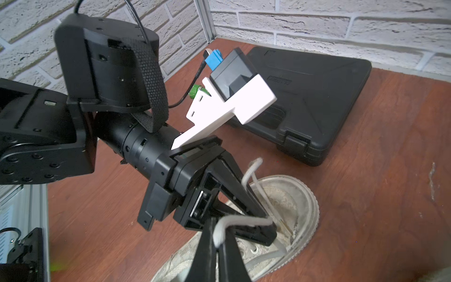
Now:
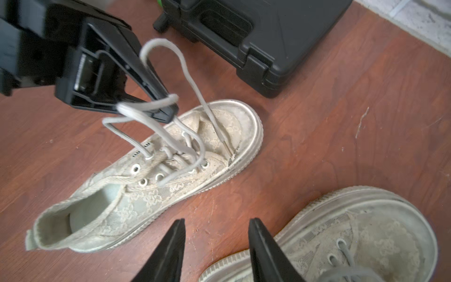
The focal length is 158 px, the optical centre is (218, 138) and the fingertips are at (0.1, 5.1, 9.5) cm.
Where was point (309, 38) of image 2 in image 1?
[338, 114]
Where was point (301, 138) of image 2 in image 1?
[363, 205]
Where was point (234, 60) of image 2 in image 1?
[273, 139]
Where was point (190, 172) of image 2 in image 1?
[255, 252]
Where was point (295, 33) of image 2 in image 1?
[324, 113]
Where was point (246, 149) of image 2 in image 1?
[305, 224]
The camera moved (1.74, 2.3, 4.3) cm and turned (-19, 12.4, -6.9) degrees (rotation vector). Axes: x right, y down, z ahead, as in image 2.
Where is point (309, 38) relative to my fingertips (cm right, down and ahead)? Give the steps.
Match in image 1: (338, 114)
Lens distortion: small, but non-square pixels can throw off triangulation
Depth ≈ 19.1 cm
Right of the camera ≈ 11.0 cm
Down from the camera ≈ -11.3 cm
From the fingertips = (right, down, depth) - fingertips = (11.0, -11.3, 19.1) - (0.1, 5.1, 9.5) = (10.9, -16.4, 9.6) cm
Between the fingers? no
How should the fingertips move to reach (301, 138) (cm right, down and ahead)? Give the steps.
Match in image 1: (363, 205)
Lens distortion: small, but non-square pixels can throw off triangulation
Depth ≈ 22.1 cm
Right of the camera ≈ 11.8 cm
Down from the camera ≈ 0.0 cm
From the fingertips = (right, down, depth) - fingertips = (11.8, 0.0, 22.1) - (0.1, 5.1, 9.5) = (11.7, -5.1, 12.6) cm
Between the fingers? no
